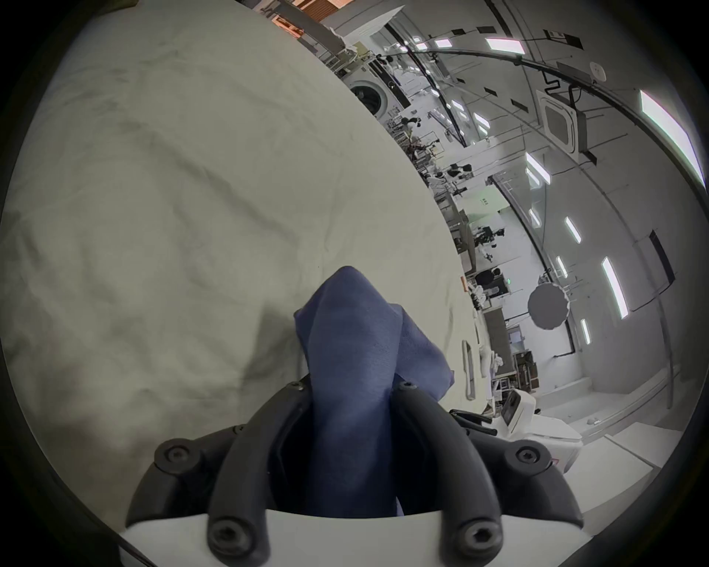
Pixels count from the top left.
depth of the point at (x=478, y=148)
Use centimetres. 533.8
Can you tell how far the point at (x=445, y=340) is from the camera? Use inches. 14.4
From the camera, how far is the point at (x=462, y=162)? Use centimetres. 576.0
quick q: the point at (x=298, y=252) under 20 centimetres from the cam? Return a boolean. True
